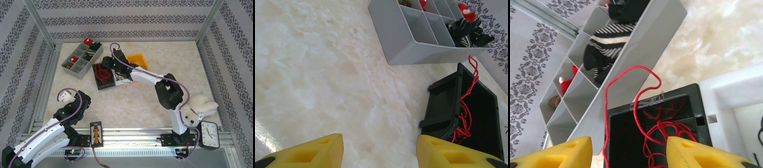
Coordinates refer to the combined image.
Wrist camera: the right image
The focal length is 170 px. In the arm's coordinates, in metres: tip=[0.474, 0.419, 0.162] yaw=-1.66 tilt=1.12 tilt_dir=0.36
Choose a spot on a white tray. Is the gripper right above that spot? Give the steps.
White tray: at (736, 87)
Going straight down, the gripper lands at: (714, 157)
Gap right in the picture ≈ 0.049 m
Gap up in the picture ≈ 0.046 m
Picture right, in the arm's axes = (cos(yaw), sin(yaw)) = (cos(-1.66), sin(-1.66)) = (-0.089, -0.996)
Picture up, in the arm's axes = (-sin(yaw), cos(yaw)) = (0.996, -0.089)
Move = gap right × picture right + gap up × picture up = 0.049 × (-0.089, -0.996) + 0.046 × (0.996, -0.089) = (0.041, -0.053) m
New position = tip + move = (0.474, 0.419) + (0.041, -0.053) = (0.515, 0.366) m
Distance to move = √(0.041² + (-0.053)²) = 0.067 m
Lined up (within 0.02 m)? 0.067 ≥ 0.02, so no
